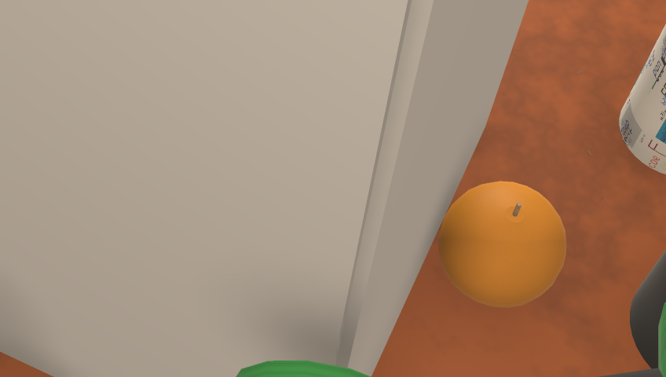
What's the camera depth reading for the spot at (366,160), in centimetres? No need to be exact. Close to 27 centimetres.
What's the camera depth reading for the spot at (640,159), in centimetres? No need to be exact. Close to 62 centimetres.
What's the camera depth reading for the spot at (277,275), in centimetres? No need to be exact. Close to 34 centimetres.
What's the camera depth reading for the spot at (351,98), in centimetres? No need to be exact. Close to 25 centimetres.
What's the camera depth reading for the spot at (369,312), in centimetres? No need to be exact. Close to 38 centimetres.
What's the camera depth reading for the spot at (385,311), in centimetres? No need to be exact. Close to 45 centimetres.
